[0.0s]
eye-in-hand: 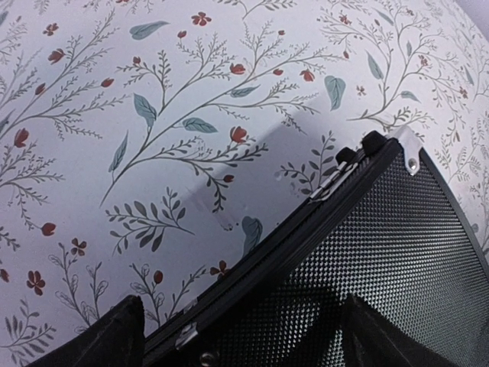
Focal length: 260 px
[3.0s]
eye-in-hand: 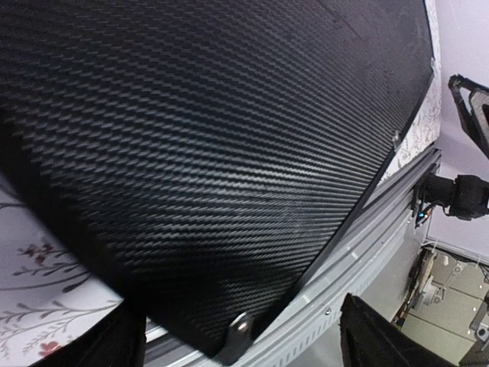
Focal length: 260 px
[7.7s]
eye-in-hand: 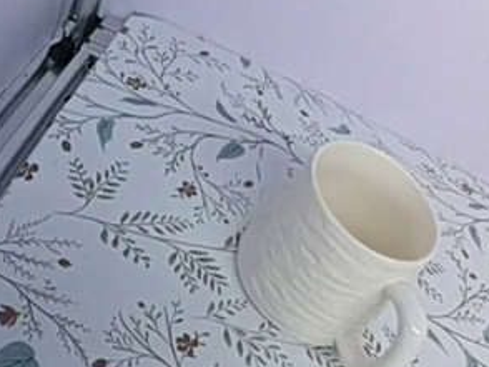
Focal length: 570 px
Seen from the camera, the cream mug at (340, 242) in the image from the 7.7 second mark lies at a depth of 0.283 m.
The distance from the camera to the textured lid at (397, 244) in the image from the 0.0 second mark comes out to 0.105 m.
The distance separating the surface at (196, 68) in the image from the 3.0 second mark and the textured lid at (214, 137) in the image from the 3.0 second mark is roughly 0.034 m.
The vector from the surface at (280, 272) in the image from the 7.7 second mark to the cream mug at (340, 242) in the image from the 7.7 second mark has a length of 0.044 m.
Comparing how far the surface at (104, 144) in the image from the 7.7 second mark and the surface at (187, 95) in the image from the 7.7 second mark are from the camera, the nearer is the surface at (104, 144) in the image from the 7.7 second mark.
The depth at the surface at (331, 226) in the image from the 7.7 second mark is 0.283 m.
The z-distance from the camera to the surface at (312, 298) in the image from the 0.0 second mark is 0.094 m.
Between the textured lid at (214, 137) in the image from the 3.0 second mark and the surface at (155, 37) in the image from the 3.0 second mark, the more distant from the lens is the textured lid at (214, 137) in the image from the 3.0 second mark.
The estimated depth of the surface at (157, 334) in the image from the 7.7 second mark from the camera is 0.293 m.
